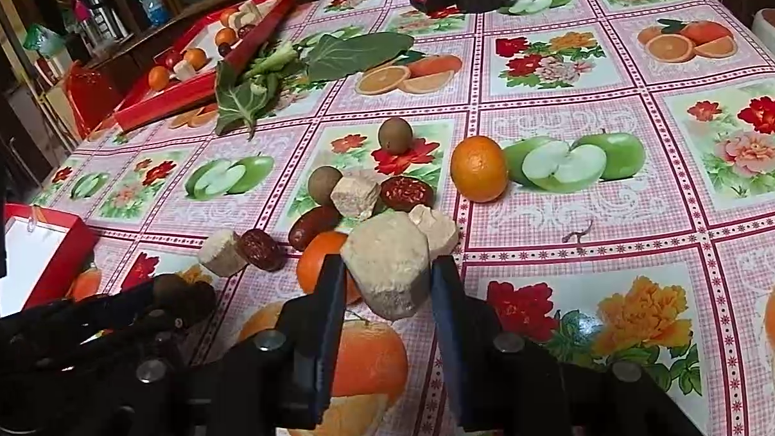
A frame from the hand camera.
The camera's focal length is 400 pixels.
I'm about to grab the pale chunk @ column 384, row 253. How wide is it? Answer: Somewhere near 2.3cm.
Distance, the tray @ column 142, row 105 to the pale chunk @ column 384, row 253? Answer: 43.6cm
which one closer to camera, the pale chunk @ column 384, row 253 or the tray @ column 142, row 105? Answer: The pale chunk is nearer the lens.
